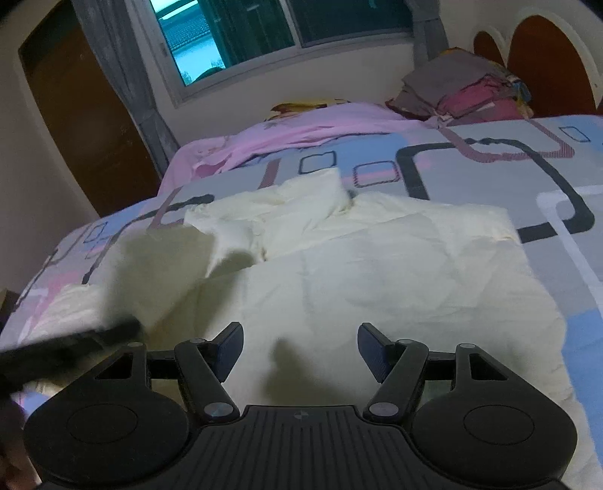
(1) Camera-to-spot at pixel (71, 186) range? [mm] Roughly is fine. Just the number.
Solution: 1854
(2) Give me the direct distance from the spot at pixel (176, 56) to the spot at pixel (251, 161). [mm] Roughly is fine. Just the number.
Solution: 1532
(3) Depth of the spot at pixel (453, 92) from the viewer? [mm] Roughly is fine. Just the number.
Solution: 959
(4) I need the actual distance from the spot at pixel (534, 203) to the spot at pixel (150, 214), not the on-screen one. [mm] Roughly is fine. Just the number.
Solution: 657
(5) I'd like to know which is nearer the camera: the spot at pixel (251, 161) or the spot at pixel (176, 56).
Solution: spot at pixel (251, 161)
